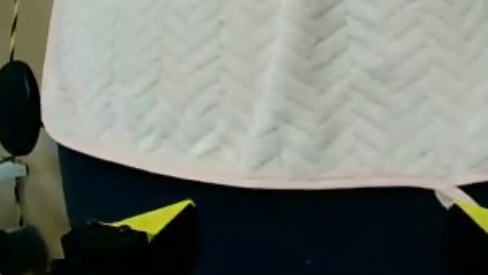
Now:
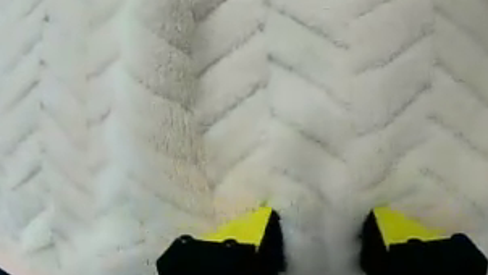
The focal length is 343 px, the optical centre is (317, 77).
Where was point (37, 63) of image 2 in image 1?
[218, 46]
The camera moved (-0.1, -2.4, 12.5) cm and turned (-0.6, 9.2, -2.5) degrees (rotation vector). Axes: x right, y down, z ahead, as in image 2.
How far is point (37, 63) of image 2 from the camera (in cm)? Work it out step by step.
In image 1: (218, 46)
Lens distortion: too large to triangulate
Depth ~ 9.6 cm
